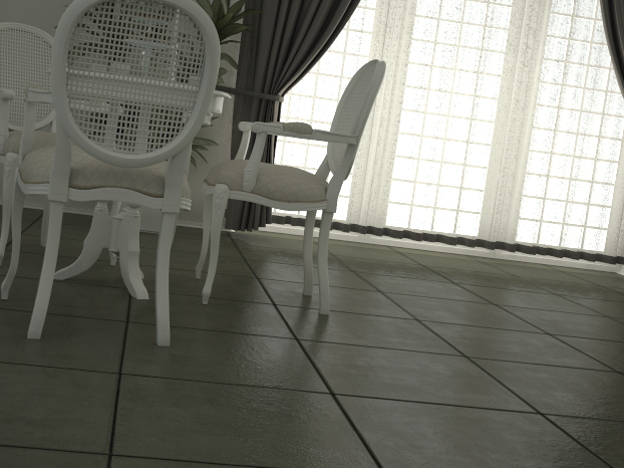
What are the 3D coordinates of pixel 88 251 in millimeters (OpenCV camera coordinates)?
(-899, 71, 3528)

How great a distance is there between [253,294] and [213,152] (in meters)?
2.34

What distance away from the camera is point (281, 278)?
171 inches

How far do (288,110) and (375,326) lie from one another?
276 cm

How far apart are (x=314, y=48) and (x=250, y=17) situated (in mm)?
474

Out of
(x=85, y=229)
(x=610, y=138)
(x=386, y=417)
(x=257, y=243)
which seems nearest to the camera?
(x=386, y=417)

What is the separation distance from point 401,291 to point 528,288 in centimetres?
113

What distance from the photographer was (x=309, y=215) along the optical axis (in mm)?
3919

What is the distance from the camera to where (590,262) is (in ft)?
22.4

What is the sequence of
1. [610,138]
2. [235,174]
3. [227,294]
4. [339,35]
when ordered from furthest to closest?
[610,138] > [339,35] > [227,294] > [235,174]

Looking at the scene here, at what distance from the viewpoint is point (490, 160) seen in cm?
630

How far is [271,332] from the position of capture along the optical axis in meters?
3.13

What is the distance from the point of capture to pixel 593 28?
627cm

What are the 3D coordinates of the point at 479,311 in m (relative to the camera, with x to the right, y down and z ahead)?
(0.78, 0.36, 4.21)

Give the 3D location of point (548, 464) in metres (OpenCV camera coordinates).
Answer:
(0.56, 0.55, 2.17)

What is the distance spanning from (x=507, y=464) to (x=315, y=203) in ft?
5.26

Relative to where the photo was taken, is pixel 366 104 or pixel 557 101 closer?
pixel 366 104

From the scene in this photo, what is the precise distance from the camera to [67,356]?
2468 millimetres

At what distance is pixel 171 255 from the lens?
4588 millimetres

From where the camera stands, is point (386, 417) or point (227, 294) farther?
point (227, 294)

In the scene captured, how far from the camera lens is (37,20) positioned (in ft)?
18.5

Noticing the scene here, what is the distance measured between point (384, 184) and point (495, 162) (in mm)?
830
